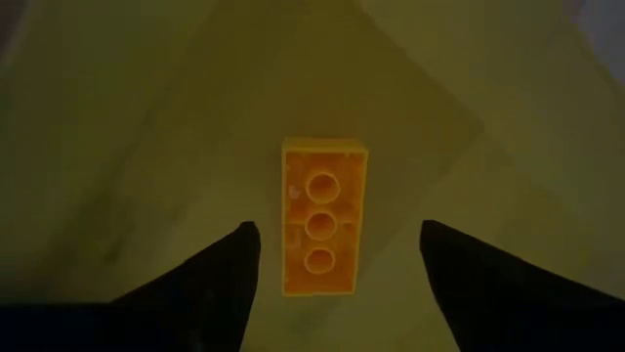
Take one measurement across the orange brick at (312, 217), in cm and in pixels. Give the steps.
True size ≈ 3.0 cm
Edges: (282, 217), (361, 217)
Apparent size = 361 - 282 = 79 px
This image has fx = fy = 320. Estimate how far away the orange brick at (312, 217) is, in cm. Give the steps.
Depth = focal length * true size / apparent size = 320 * 3.0 / 79 = 12.2 cm
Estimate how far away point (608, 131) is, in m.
0.157
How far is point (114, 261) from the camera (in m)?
0.148
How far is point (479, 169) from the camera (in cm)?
15.3
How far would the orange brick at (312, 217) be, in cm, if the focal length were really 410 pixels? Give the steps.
Depth = focal length * true size / apparent size = 410 * 3.0 / 79 = 15.6 cm
